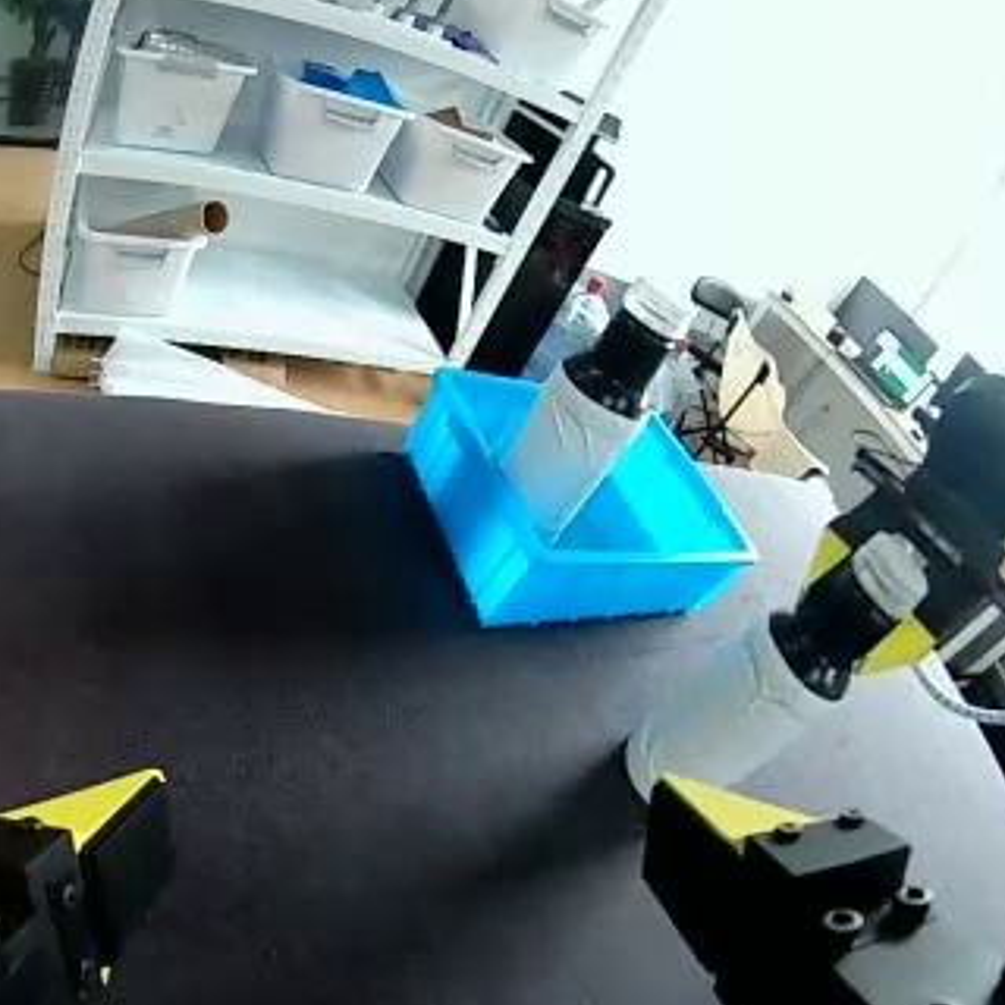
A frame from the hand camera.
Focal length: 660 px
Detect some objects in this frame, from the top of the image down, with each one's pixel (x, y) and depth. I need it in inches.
- white plastic bin: [168, 102]; 42.5 in
- white plastic bin: [312, 133]; 47.3 in
- white plastic bin: [441, 168]; 53.1 in
- white metal shelf: [230, 171]; 47.4 in
- cardboard tube: [205, 218]; 52.0 in
- white plastic bin: [108, 274]; 51.7 in
- white metal shelf: [233, 296]; 64.4 in
- computer monitor: [865, 312]; 88.4 in
- white desk: [830, 406]; 89.3 in
- blue plastic bin: [654, 538]; 20.7 in

